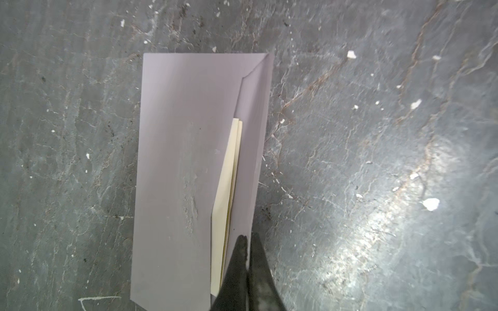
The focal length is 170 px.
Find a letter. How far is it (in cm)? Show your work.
Pixel: (226, 201)
Endpoints: (211, 295), (233, 118)
Size in pixels = sqrt((233 - 211)^2 + (295 - 118)^2) = 178 px
Actual size: about 13.9 cm
Distance from the camera = focal length * actual size / size in pixels = 170 * 13.9 / 178 = 13.3 cm
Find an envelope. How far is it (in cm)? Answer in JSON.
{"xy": [183, 161], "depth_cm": 15.4}
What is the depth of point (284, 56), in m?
0.13
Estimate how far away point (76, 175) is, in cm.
20.0
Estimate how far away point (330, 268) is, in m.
0.12
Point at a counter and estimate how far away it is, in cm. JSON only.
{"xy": [378, 135], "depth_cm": 11.0}
